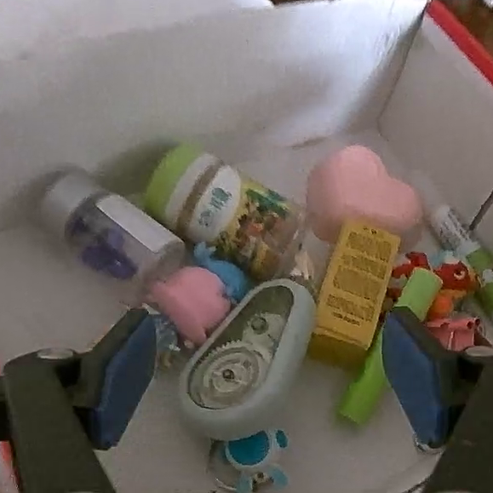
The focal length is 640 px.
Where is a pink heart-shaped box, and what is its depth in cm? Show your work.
Location: (350, 184)
Edges: (306, 196), (414, 189)
Apparent size = sqrt((414 - 306)^2 + (196 - 189)^2) = 108 px
True size: about 6.3 cm
Depth = focal length * true size / apparent size = 640 * 6.3 / 108 = 37.3 cm
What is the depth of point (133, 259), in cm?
29.5
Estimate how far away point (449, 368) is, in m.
0.10
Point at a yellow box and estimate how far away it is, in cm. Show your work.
Location: (354, 284)
Edges: (332, 363), (371, 225)
Apparent size = sqrt((371 - 332)^2 + (363 - 225)^2) = 143 px
True size: about 7.5 cm
Depth = focal length * true size / apparent size = 640 * 7.5 / 143 = 33.6 cm
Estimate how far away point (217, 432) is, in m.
0.25
